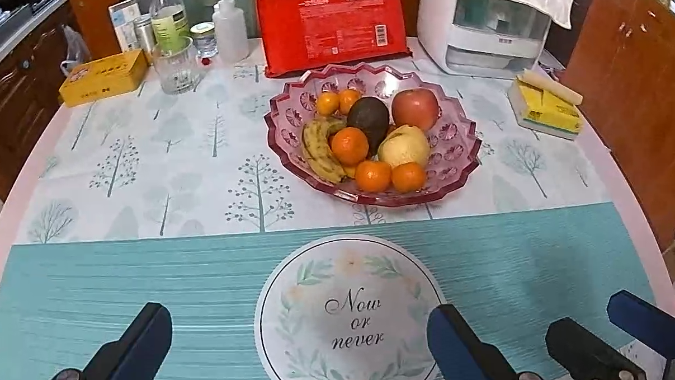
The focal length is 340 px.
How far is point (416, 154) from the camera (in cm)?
39.5
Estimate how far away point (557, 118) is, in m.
0.467
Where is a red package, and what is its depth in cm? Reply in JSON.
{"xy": [320, 25], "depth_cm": 53.3}
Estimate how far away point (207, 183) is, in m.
0.455
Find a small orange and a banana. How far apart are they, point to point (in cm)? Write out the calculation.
Small orange: pixel (348, 144), depth ≈ 38.9 cm
Banana: pixel (314, 136), depth ≈ 41.2 cm
Gap across the image ≈ 4.0 cm
Depth gap = 41.2 - 38.9 = 2.3 cm
Straight-line distance = √(gap across the image² + depth gap²) = √(4.0² + 2.3²) = 4.6 cm
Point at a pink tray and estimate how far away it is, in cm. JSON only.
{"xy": [454, 141], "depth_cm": 42.2}
